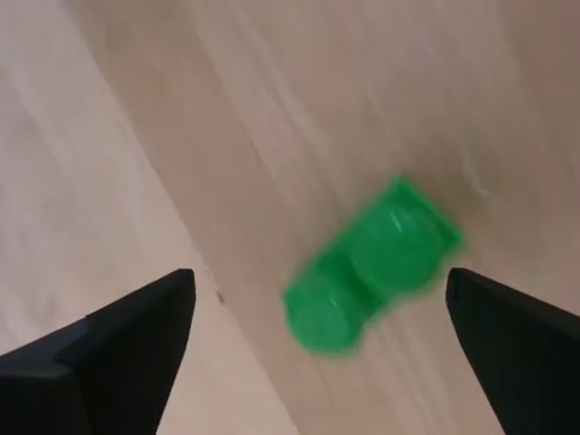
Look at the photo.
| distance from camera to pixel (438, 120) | 13.5 cm |
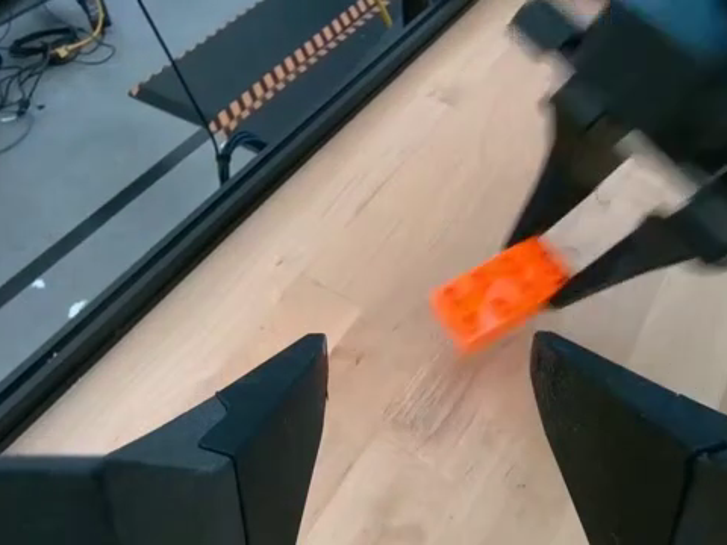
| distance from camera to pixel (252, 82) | 186.6 cm |
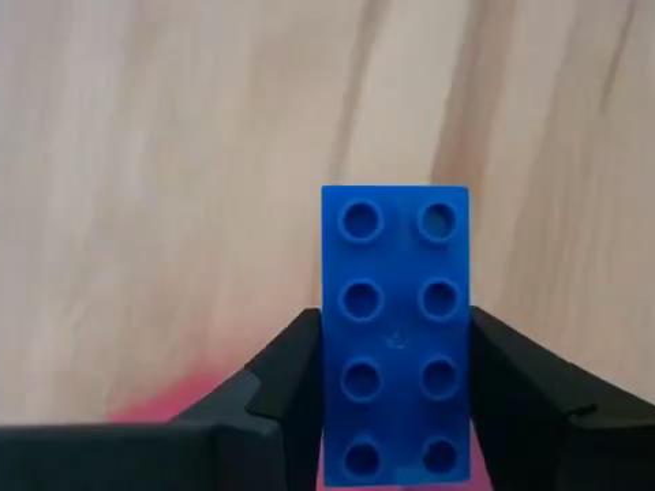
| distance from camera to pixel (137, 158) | 21.8 cm |
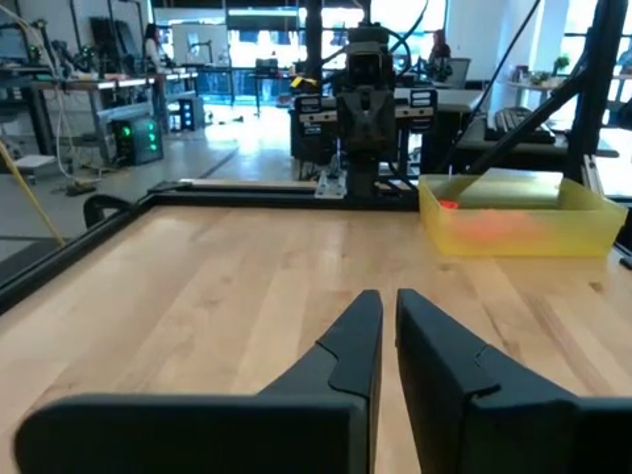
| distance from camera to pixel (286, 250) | 57.9 cm |
